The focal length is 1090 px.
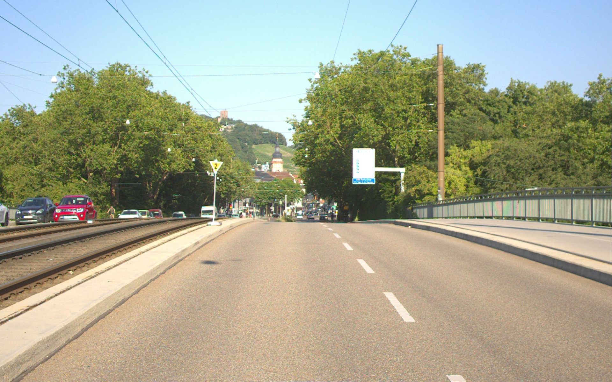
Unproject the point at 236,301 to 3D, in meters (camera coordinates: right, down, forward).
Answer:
(-0.80, 1.35, 12.99)

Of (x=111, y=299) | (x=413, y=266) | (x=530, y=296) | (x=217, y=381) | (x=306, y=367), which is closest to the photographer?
(x=217, y=381)

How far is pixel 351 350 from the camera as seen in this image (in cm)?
959

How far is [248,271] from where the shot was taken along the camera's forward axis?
56.2 ft

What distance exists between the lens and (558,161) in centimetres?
7696

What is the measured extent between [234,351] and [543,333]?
3202 millimetres

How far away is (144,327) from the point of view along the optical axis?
10.7 m

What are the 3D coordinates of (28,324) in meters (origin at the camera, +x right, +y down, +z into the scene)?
(-2.46, 1.22, 9.77)

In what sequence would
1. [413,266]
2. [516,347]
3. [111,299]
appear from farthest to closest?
1. [413,266]
2. [111,299]
3. [516,347]

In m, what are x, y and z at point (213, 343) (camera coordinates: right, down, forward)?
(-0.81, 1.38, 9.68)

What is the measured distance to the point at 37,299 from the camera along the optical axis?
11.7m

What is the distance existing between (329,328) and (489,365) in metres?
2.44

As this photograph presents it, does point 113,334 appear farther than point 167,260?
No

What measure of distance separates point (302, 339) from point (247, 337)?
506mm

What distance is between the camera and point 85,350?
9.40 meters

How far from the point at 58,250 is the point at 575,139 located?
60.7 m

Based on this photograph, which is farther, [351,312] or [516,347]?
[351,312]

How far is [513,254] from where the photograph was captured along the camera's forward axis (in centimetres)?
2197

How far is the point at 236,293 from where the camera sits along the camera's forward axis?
13.8 metres

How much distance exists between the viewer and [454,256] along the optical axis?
20995 mm

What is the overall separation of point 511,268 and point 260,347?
950cm

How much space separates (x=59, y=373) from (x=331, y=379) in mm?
2068

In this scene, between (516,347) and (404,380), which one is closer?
(404,380)
